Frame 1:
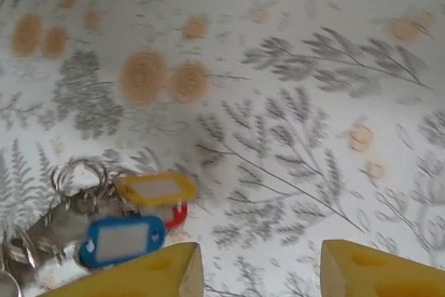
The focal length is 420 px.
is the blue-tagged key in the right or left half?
left
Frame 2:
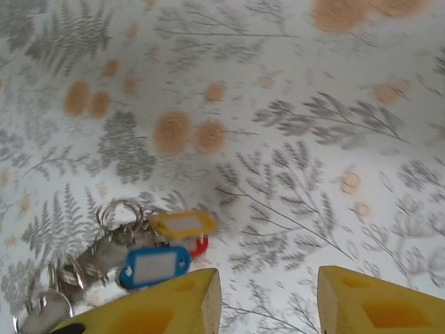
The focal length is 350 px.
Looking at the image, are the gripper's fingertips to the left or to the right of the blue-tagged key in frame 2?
right
